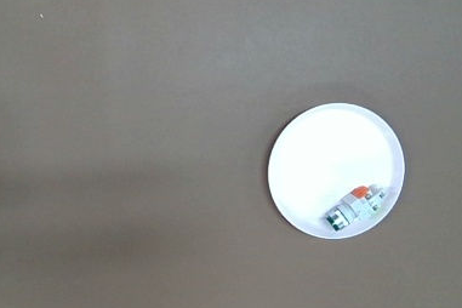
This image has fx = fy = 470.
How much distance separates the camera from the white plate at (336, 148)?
25.1 inches
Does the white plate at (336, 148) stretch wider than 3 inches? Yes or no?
yes
